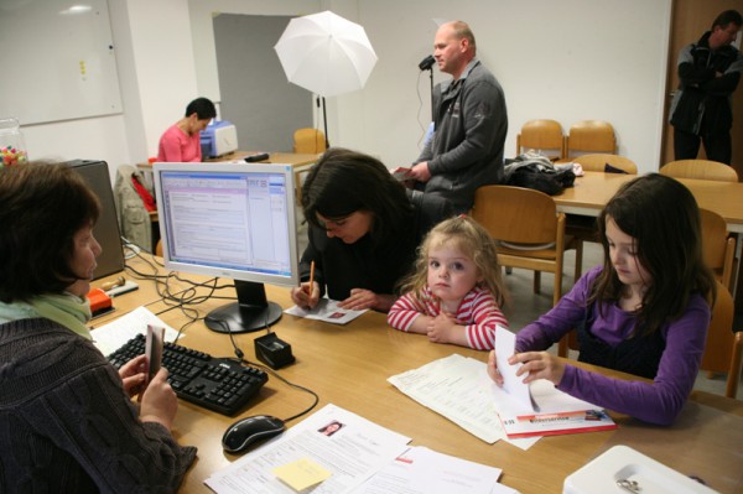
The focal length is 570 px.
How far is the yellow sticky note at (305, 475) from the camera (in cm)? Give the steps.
Edge pixels: (273, 471), (331, 473)
Real size ~ 10.3 cm
Size in pixels = sqrt((331 - 273)**2 + (473 - 471)**2) = 58 px
Distance = focal length * real size / size in pixels = 570 * 10.3 / 58 = 101.2 cm
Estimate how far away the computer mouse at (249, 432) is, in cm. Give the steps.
Edge pixels: (224, 450), (284, 421)
Real size ~ 13.3 cm
Size in pixels = sqrt((284 - 224)**2 + (450 - 421)**2) = 67 px
Distance = focal length * real size / size in pixels = 570 * 13.3 / 67 = 113.1 cm
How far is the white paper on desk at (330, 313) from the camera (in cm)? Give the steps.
Edge pixels: (284, 312), (366, 311)
Real size ~ 25.0 cm
Size in pixels = sqrt((366 - 284)**2 + (312 - 311)**2) = 82 px
Distance = focal length * real size / size in pixels = 570 * 25.0 / 82 = 173.8 cm
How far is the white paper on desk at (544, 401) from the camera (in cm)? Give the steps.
Edge pixels: (497, 412), (599, 407)
Real size ~ 21.6 cm
Size in pixels = sqrt((599 - 497)**2 + (412 - 407)**2) = 102 px
Distance = focal length * real size / size in pixels = 570 * 21.6 / 102 = 120.7 cm
